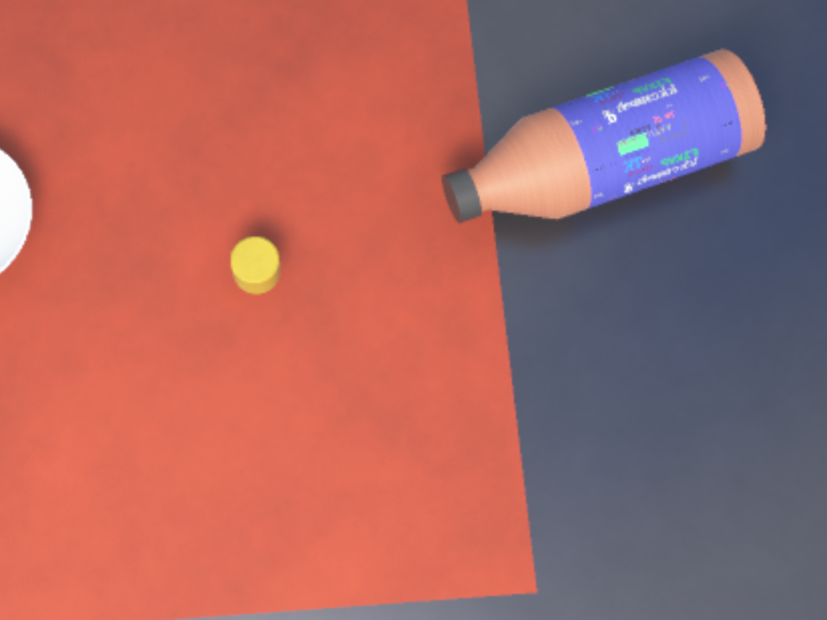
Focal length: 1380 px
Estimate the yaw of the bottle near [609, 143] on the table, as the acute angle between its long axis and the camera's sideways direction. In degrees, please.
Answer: 21
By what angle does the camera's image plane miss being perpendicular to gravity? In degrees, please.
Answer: 13
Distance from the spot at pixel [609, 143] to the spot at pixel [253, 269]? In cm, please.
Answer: 21.5
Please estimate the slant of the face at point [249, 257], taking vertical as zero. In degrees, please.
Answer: 90
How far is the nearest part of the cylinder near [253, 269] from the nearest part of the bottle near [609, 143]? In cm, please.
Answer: 10.5
